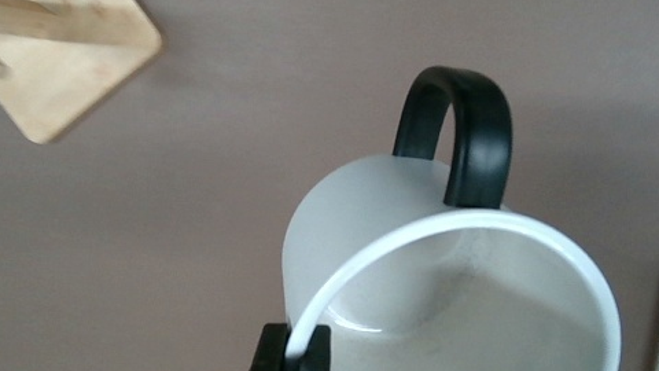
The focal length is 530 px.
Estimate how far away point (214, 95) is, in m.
0.48
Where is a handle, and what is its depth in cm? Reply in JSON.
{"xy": [483, 131], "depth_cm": 12.8}
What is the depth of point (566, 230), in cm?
46.8
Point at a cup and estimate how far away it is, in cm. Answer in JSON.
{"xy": [456, 300], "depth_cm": 21.3}
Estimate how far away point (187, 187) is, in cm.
49.5
